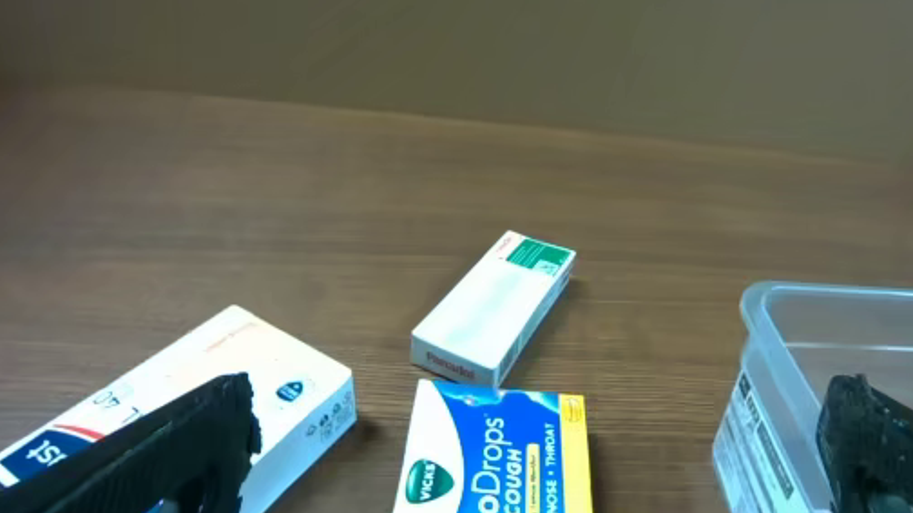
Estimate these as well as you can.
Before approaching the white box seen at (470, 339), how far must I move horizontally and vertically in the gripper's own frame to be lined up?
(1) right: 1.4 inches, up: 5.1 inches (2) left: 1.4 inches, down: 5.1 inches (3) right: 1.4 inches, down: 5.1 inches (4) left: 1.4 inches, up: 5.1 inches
2
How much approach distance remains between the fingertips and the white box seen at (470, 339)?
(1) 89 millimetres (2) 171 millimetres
2
